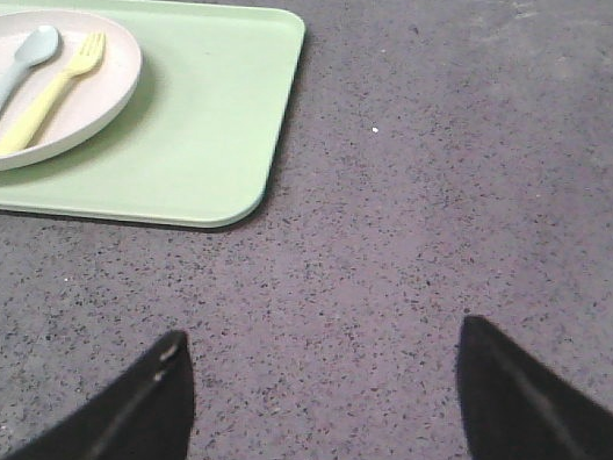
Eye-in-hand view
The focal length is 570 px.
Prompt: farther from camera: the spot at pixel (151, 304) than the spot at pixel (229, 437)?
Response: yes

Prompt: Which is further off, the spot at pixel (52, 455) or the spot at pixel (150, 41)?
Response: the spot at pixel (150, 41)

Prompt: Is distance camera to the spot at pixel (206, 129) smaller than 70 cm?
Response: yes

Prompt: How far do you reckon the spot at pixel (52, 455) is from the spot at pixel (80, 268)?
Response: roughly 29.6 cm

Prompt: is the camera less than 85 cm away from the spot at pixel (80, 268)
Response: yes

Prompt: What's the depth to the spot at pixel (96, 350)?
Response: roughly 31.4 cm

